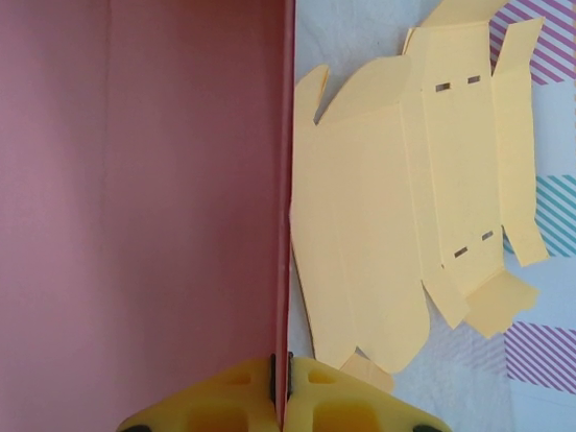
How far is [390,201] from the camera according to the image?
289 millimetres

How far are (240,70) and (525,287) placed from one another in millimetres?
367

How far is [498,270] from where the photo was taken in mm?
414

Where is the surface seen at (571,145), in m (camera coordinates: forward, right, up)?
(0.392, 0.266, 0.066)

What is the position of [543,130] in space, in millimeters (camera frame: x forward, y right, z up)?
(403, 246, 82)

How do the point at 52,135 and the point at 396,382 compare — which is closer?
the point at 52,135

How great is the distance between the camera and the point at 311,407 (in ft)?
0.224

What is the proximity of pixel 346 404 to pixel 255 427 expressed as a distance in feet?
0.055

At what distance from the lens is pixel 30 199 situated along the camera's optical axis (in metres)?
0.122

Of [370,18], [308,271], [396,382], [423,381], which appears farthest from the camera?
[423,381]

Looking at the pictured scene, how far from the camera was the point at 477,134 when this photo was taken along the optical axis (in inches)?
14.66

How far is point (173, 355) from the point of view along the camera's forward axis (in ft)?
0.491

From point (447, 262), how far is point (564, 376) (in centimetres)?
25.8

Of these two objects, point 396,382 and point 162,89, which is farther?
point 396,382

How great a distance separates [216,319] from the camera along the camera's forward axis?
157 mm

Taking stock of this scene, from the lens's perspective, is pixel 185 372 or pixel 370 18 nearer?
pixel 185 372

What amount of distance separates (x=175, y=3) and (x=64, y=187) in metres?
0.076

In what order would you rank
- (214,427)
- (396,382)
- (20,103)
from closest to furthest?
(214,427) → (20,103) → (396,382)

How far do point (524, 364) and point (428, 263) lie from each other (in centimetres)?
27.8

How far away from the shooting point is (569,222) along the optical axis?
0.416m

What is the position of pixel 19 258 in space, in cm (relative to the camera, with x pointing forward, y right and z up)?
(12.1, -8.2, -1.3)

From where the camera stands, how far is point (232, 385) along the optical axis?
75 mm
